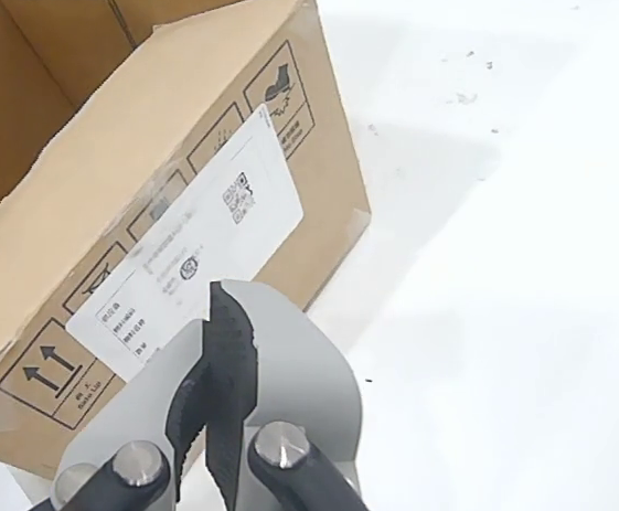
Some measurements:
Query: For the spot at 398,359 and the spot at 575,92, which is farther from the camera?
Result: spot at 575,92
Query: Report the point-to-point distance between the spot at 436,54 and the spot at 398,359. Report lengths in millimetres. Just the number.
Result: 254
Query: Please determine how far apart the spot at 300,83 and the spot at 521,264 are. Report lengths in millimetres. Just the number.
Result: 161
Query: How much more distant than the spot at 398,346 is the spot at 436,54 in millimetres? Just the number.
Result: 134
